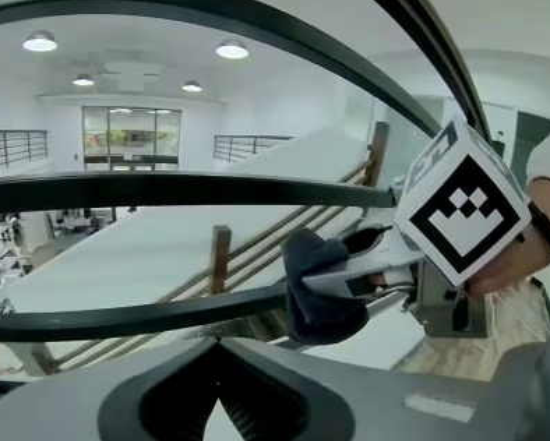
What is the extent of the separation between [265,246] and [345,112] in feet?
9.274

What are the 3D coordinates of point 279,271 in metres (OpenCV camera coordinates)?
(0.067, 0.574, 2.395)

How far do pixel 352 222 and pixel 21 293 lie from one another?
3.769m

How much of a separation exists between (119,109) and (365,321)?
8.112 m

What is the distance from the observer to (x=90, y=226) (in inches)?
214.05

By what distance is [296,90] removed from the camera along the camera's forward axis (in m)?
3.949

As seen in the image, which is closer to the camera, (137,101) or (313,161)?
(313,161)

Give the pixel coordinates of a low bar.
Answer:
(112, 317)

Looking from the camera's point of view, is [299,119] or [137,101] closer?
[299,119]

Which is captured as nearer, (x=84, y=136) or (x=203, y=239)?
(x=203, y=239)

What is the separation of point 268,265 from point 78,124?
7259mm

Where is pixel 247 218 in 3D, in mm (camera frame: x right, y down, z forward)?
(-253, -22, 2004)

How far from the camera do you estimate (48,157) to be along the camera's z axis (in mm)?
4114

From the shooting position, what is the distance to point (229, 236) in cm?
183.7

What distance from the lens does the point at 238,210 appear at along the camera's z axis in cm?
192.2

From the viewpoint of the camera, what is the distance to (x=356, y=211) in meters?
2.818

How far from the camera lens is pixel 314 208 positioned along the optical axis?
7.926 feet

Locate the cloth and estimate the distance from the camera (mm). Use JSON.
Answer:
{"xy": [306, 264], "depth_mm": 218}

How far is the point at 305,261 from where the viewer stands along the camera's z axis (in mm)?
219
